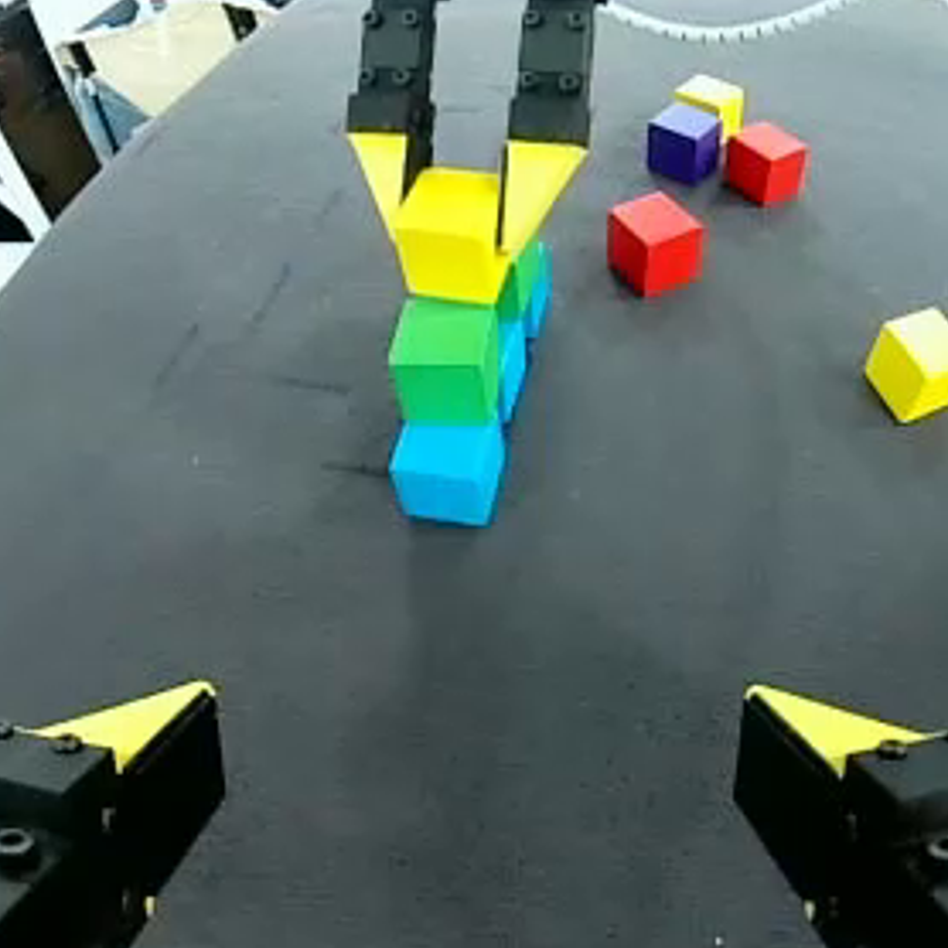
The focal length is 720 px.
**Suppose a light puff of air blows the purple cube at (683, 131) slightly toward the camera's right. Do the purple cube at (683, 131) and the green cube at (448, 349) end up closer together or further apart?**
further apart

**If the wrist camera rolled 180 degrees about its lens axis, on which side of the blue cube at (448, 468) would the yellow cube at (915, 366) appear, right or left?**
left

**If the image is given a quarter turn counterclockwise, would the green cube at (448, 349) end up above or below the purple cube at (683, 131)?**
below

**If you spun the picture half a turn, which of the purple cube at (683, 131) or the green cube at (448, 349) would sit higher in the frame?**
the green cube

